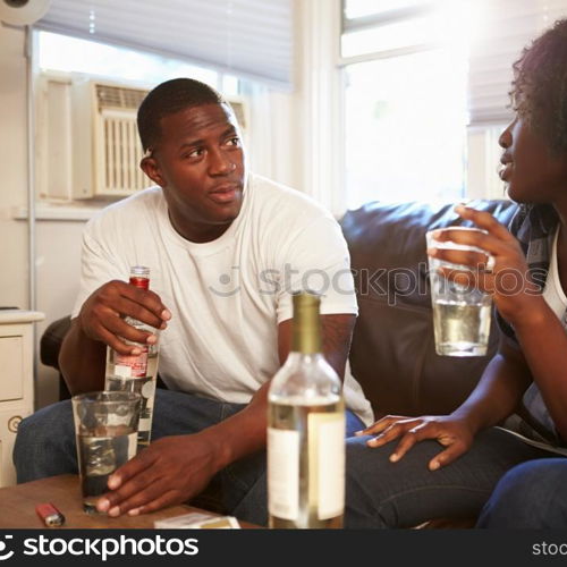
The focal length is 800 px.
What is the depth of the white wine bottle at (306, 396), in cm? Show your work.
Edges: (306, 292), (306, 528)
Actual size ≈ 23.5 cm
Size in pixels = 528 − 292 = 236 px
Depth = focal length × actual size / size in pixels = 800 × 23.5 / 236 = 79.7 cm
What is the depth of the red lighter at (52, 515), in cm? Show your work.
Edges: (36, 515), (64, 515)
Actual size ≈ 3.7 cm
Size in pixels = 64 − 36 = 28 px
Depth = focal length × actual size / size in pixels = 800 × 3.7 / 28 = 105.7 cm
